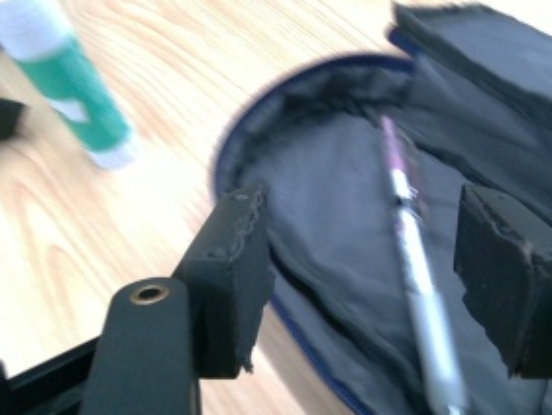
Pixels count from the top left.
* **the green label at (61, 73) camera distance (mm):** 174
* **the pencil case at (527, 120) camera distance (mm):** 177
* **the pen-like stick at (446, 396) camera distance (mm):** 134
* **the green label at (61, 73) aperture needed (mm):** 22
